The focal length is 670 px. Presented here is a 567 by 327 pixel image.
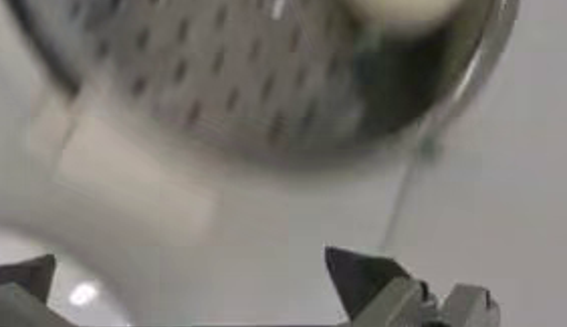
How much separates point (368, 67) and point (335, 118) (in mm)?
41

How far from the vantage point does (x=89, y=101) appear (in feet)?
0.910

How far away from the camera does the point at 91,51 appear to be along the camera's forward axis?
0.285 metres

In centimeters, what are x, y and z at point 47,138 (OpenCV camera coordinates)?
(-12.1, -1.3, 32.7)

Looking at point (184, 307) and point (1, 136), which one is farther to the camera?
point (184, 307)

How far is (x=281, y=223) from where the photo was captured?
0.568m

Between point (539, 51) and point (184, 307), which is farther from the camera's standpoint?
point (539, 51)

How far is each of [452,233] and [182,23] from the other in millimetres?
331

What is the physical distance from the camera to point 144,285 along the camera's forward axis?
0.505 m

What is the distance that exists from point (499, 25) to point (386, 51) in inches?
2.55

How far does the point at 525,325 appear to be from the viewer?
512 millimetres

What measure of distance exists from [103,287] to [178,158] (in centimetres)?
20.4

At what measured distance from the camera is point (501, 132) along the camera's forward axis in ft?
1.967

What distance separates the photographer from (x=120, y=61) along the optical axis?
0.336 m

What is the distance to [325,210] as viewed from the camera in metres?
0.592

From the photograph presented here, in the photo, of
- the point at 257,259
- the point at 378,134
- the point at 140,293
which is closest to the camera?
the point at 378,134

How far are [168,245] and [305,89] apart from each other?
0.186m

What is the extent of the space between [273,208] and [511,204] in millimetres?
184

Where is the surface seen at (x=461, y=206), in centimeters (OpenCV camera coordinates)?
(14.4, 3.5, 59.3)

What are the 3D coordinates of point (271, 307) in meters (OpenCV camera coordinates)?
(-0.012, 0.118, 0.566)

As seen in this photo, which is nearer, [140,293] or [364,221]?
[140,293]

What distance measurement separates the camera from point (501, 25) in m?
0.393

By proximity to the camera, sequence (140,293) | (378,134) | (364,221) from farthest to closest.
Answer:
(364,221) > (140,293) > (378,134)
